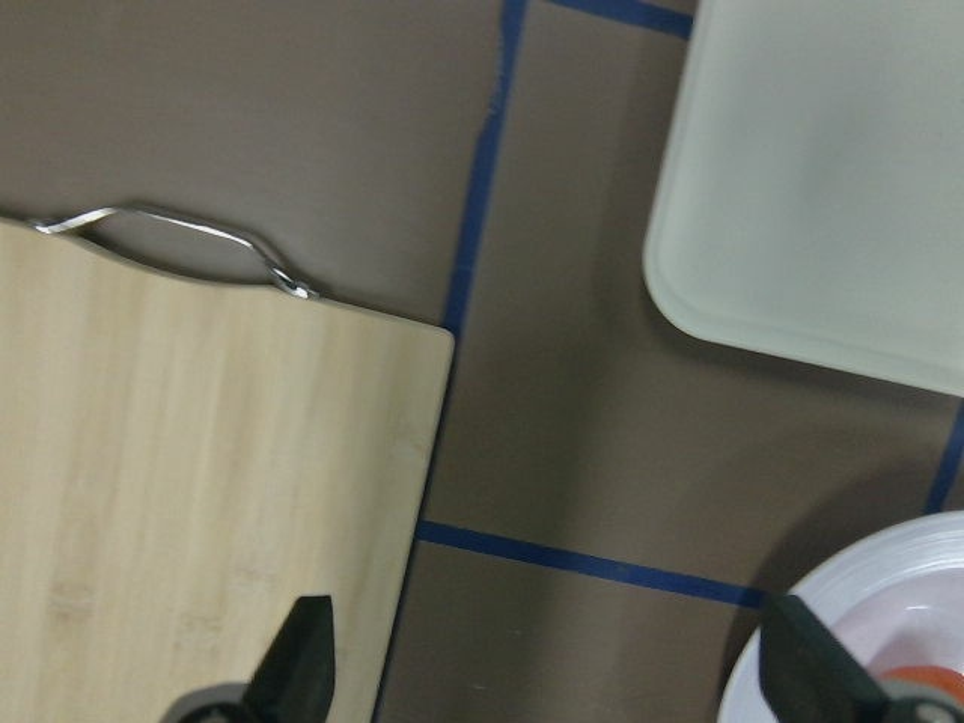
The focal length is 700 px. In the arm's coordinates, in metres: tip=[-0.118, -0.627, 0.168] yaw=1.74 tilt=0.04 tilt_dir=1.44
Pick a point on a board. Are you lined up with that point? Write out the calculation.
Board: at (198, 497)
Going straight down, the gripper lands at: (499, 440)
Gap right in the image ≈ -0.139 m
Gap up in the image ≈ -0.021 m
Image right, in the arm's axes = (cos(yaw), sin(yaw)) = (cos(1.74), sin(1.74)) = (-0.168, 0.986)
Image up, in the arm's axes = (-sin(yaw), cos(yaw)) = (-0.986, -0.168)
Move = gap right · image right + gap up · image up = -0.139 · (-0.168, 0.986) + (-0.021) · (-0.986, -0.168) = (0.044, -0.134) m
Goal = tip + move = (-0.118, -0.627) + (0.044, -0.134) = (-0.074, -0.761) m
Distance to move = √(0.044² + (-0.134)²) = 0.141 m
Lined up (within 0.02 m)? 0.141 ≥ 0.02, so no
